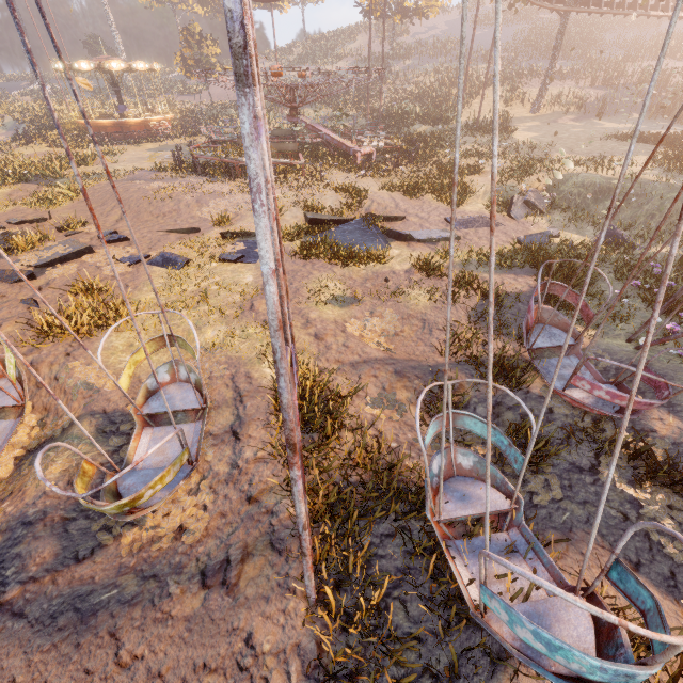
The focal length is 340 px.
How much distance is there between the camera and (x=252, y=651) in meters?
2.96

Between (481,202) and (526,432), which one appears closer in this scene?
(526,432)

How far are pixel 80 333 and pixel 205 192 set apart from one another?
9490 millimetres

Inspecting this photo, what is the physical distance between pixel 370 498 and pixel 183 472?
2.26m

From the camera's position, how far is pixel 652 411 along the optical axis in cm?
511

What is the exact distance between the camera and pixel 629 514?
402 cm

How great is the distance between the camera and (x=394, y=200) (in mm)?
13008

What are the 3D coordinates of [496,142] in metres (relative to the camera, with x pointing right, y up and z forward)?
(0.75, 0.96, 1.65)

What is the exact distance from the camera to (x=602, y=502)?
248 cm

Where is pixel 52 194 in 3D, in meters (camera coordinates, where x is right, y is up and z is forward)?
(-11.94, 6.07, 14.12)

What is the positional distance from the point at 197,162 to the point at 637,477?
18319mm

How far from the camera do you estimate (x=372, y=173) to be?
15234 millimetres

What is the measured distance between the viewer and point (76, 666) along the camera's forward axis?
9.71ft

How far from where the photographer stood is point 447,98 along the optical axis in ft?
113

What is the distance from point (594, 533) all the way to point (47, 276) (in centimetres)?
1154

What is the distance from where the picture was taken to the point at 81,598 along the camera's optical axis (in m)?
3.38

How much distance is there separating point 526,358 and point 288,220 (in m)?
9.03

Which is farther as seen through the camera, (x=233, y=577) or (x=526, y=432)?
(x=526, y=432)

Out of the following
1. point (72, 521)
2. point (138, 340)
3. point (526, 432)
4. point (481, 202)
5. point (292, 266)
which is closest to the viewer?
point (72, 521)

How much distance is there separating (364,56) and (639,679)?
66.3 metres

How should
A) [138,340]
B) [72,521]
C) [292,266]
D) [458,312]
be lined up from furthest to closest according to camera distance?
[292,266]
[458,312]
[138,340]
[72,521]

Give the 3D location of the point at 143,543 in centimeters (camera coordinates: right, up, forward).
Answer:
(-229, -234, 394)

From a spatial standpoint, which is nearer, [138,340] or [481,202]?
[138,340]
